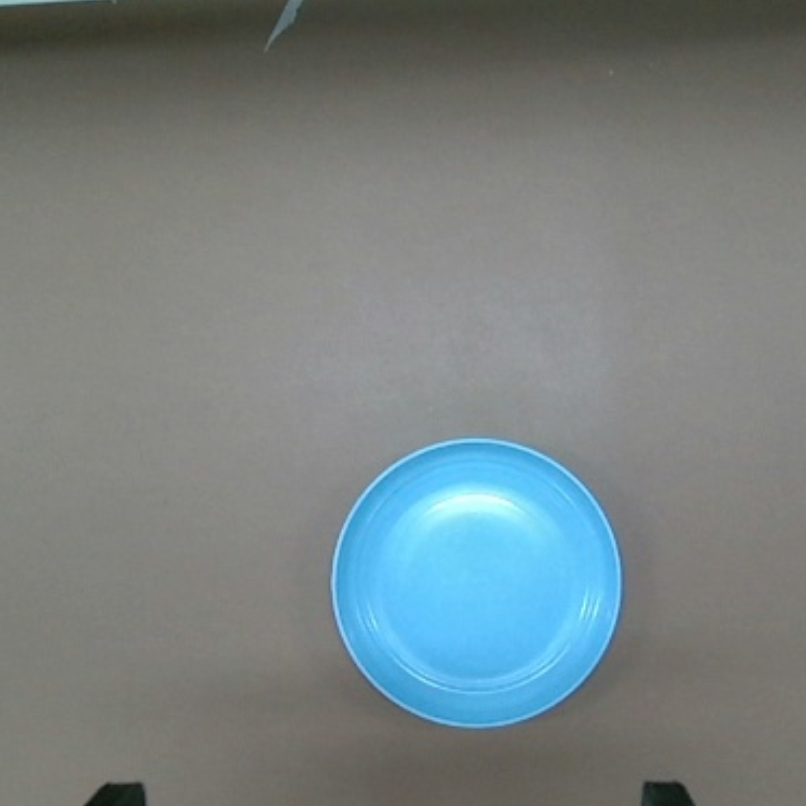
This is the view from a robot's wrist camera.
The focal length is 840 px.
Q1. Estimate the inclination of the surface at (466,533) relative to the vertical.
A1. 90 deg

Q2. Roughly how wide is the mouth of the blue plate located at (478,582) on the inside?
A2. 7 inches

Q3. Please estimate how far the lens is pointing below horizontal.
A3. 83 deg

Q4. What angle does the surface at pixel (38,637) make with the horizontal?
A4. 0 deg

